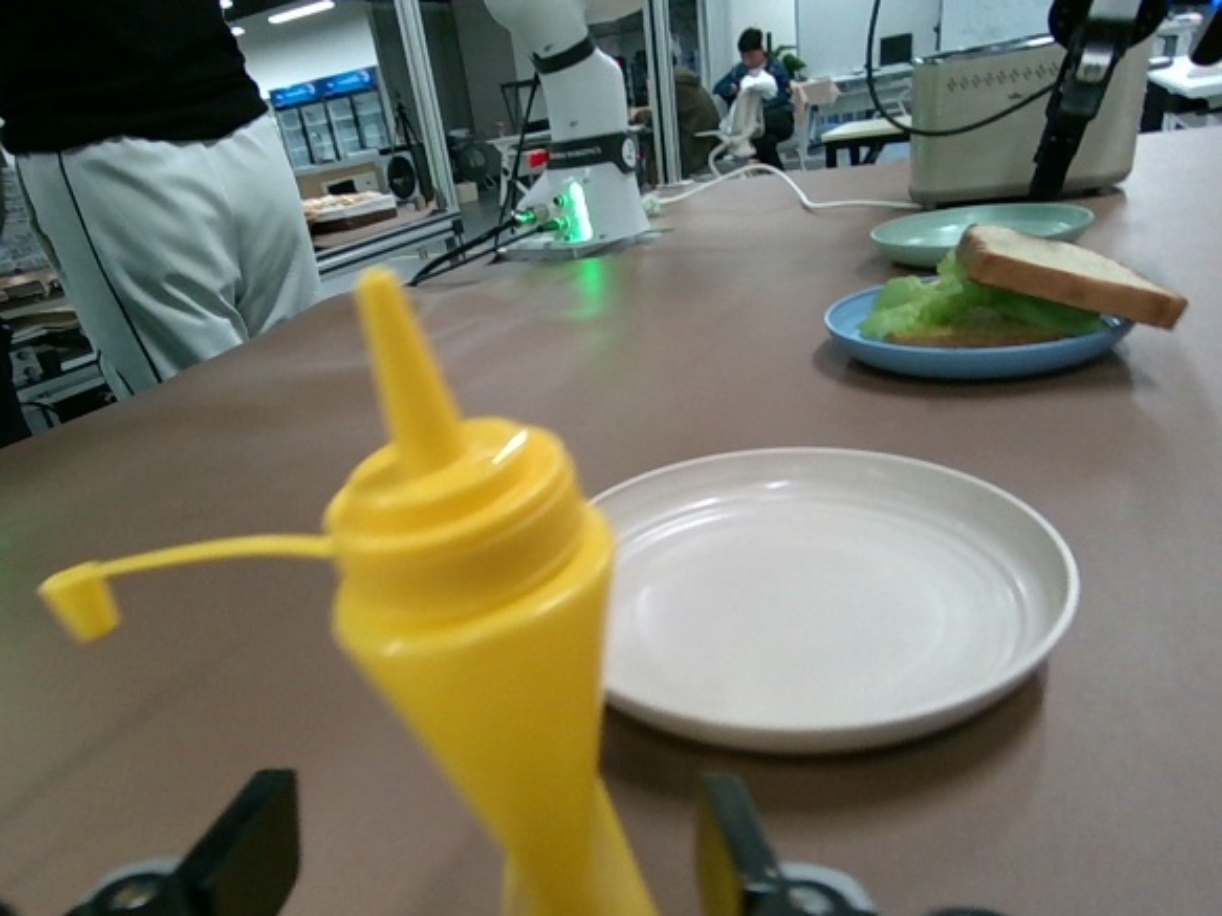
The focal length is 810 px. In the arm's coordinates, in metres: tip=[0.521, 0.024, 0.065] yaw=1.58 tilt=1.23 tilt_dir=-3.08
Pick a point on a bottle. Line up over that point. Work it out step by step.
Bottle: pixel (478, 608)
Spot straight below the gripper: (503, 801)
Offset right in the image ≈ 0.008 m, after correcting for the viewing angle (in raw pixels, the point is left of the landing spot)
Offset up in the image ≈ -0.013 m, after correcting for the viewing angle (in raw pixels, the point is above the landing spot)
Image right, in the arm's axes = (cos(yaw), sin(yaw)) = (cos(1.58), sin(1.58)) = (-0.009, 1.000)
Image up, in the arm's axes = (-sin(yaw), cos(yaw)) = (-1.000, -0.009)
Move = offset right × image right + offset up × image up = 0.008 × (-0.009, 1.000) + (-0.013) × (-1.000, -0.009) = (0.013, 0.008) m
Target = tip + move = (0.521, 0.024) + (0.013, 0.008) = (0.534, 0.032) m
Length of the move = √(0.013² + 0.008²) = 0.015 m
Lined up to begin with (within 0.02 m)? 0.015 < 0.02, so yes
